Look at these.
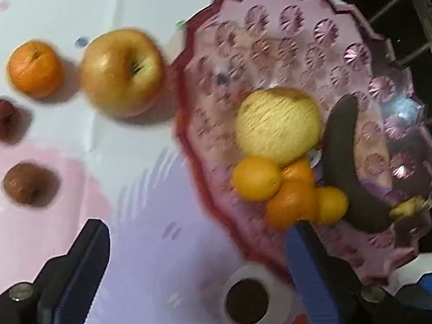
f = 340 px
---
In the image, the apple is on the left.
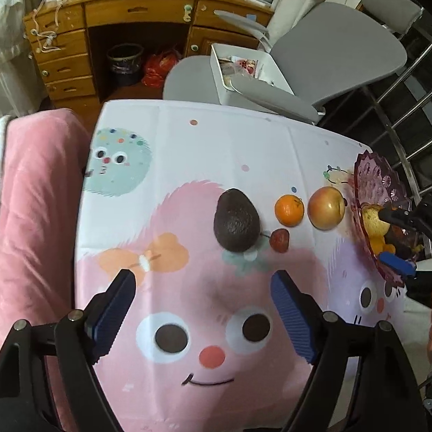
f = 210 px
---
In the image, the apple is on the right.
